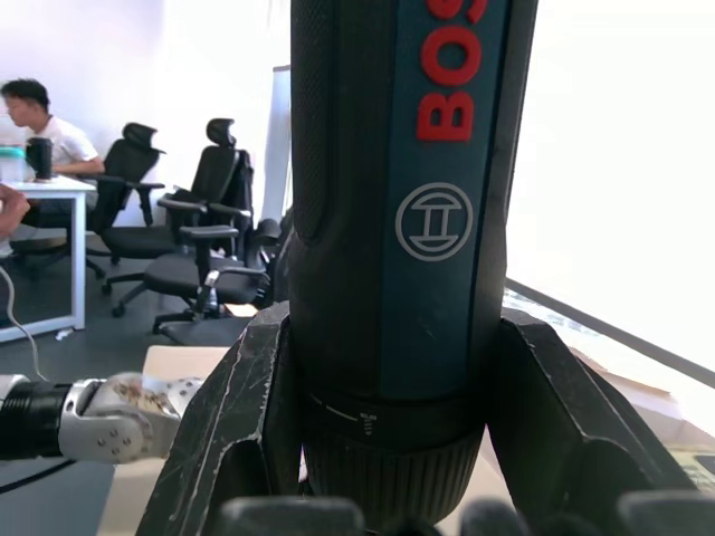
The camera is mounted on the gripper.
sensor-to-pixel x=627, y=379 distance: 0.68m
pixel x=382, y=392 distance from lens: 0.07m
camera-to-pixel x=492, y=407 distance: 0.08m
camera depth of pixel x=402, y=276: 0.06m
